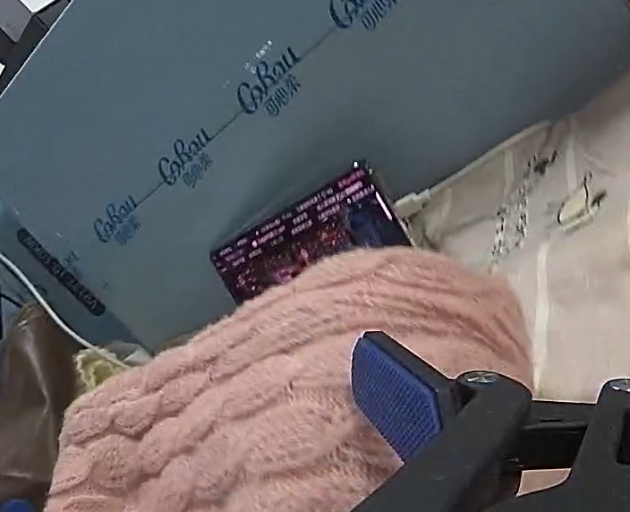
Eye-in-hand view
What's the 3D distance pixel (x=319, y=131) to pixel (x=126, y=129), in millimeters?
140

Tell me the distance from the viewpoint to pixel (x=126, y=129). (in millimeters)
458

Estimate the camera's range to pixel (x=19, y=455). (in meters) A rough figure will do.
0.44

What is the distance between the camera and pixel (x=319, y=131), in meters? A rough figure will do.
0.43

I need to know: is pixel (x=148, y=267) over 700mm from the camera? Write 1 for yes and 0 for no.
0

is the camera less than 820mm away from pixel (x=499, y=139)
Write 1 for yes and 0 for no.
1

